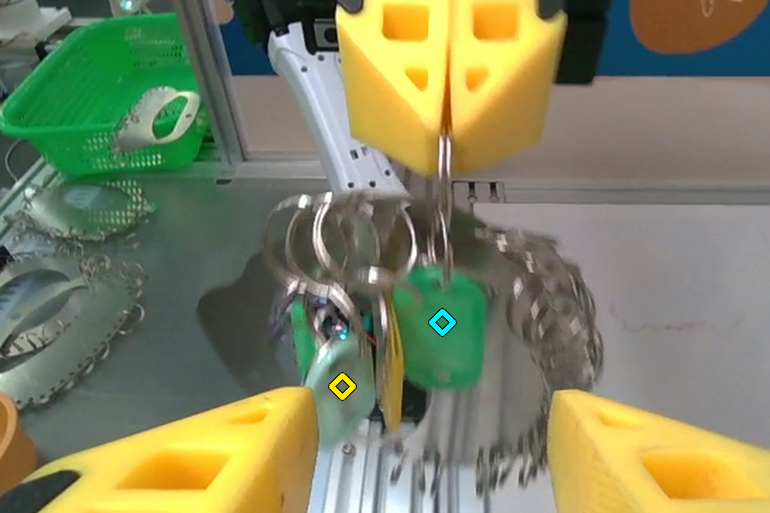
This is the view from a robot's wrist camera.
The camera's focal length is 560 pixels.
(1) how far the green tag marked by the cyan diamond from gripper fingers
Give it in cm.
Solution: 3.5 centimeters
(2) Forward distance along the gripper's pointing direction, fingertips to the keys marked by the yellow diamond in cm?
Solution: 2.8 centimeters
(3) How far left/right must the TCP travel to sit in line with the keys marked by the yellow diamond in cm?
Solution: left 2.1 centimeters
